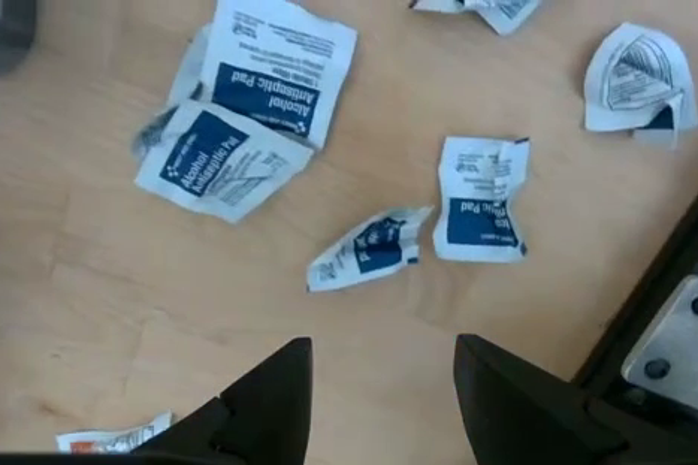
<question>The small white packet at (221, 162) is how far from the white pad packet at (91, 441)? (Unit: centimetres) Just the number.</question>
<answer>15.9</answer>
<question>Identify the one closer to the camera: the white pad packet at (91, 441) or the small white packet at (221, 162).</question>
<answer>small white packet</answer>
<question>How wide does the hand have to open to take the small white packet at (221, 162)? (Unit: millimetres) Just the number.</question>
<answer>47</answer>
